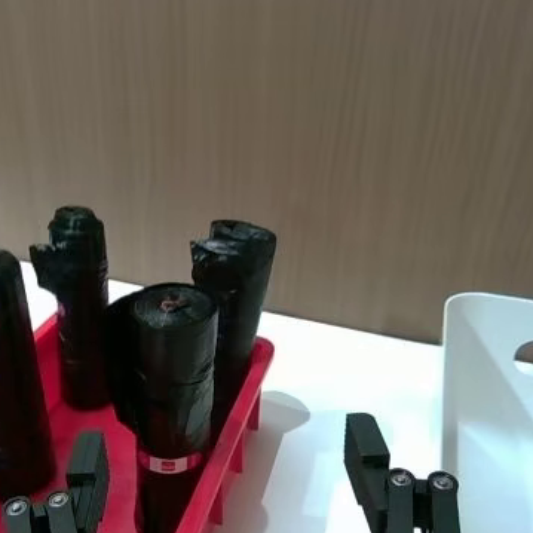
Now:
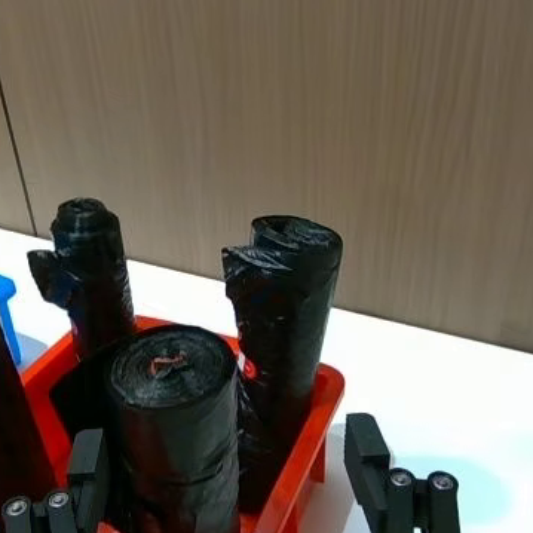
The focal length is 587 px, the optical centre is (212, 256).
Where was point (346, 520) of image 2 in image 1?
[274, 459]
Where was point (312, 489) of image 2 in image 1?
[249, 435]
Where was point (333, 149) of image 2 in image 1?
[257, 179]
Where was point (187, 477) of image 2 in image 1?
[186, 378]
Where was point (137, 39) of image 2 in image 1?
[97, 84]
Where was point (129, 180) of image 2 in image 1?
[81, 202]
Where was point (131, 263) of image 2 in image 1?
hidden
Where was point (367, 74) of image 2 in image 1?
[284, 123]
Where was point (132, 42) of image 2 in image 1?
[93, 86]
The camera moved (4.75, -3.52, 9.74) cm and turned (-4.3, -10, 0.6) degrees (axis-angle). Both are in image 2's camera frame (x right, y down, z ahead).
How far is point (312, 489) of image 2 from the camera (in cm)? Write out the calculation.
Same point in image 1: (249, 435)
Lens distortion: small
With the camera's turn undone = (249, 435) rotated by (4.3, 10, -0.6) degrees = (354, 391)
Disparity in y = 391 - 489 = -98 px
Pixels from centre = 391 - 256 = 135 px
Depth = (focal length * move down - pixels from centre * move ahead) / disparity = (587 * (-3.52) - 135 * 9.74) / (-98) = (-2066.24 - 1314.9) / (-98) = -3381.14 / (-98) = 34.5 cm
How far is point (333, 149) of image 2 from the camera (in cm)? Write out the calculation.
Same point in image 1: (257, 179)
Lens distortion: small
With the camera's turn undone = (257, 179) rotated by (4.3, 10, -0.6) degrees = (363, 130)
Disparity in x = 363 - 333 = 30 px
Pixels from centre = 363 - 212 = 151 px
Depth = (focal length * move right - pixels from centre * move ahead) / disparity = (587 * 4.75 - 151 * 9.74) / 30 = (2788.25 - 1470.74) / 30 = 1317.51 / 30 = 43.9 cm
